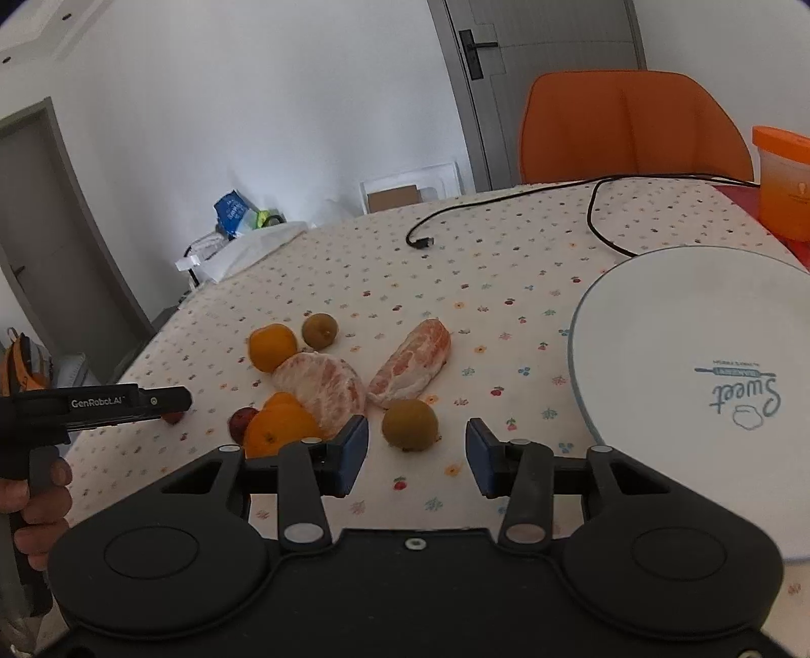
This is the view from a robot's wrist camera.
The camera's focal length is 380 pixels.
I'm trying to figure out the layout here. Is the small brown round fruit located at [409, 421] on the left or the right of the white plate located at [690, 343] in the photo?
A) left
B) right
A
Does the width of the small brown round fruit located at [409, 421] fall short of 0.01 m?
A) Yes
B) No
B
